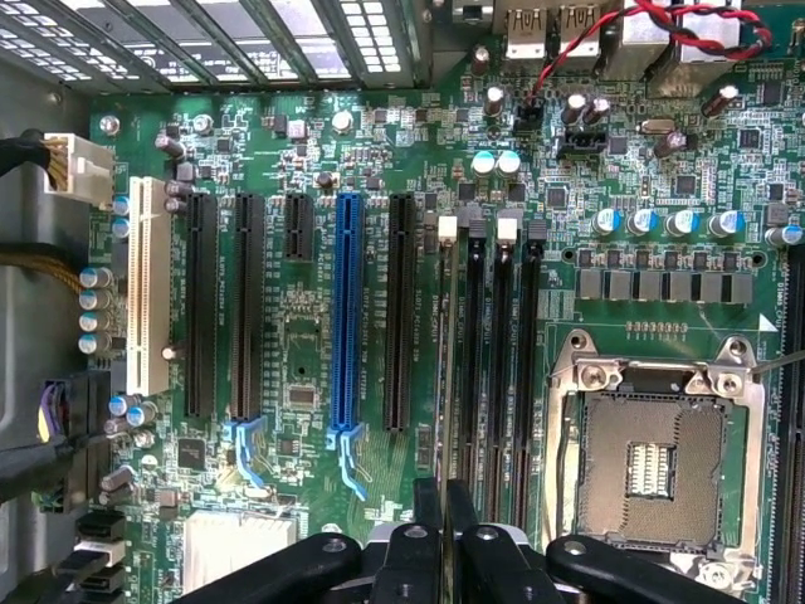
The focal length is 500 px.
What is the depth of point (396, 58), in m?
0.170
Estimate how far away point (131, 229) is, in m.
0.191
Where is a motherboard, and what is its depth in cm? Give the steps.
Pixel: (367, 292)
Edge pixels: (84, 321), (785, 320)
Apparent size = sqrt((785 - 84)^2 + (321 - 320)^2) = 701 px
True size ≈ 27.1 cm
Depth = focal length * true size / apparent size = 500 * 27.1 / 701 = 19.3 cm
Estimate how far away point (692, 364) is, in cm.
17.9
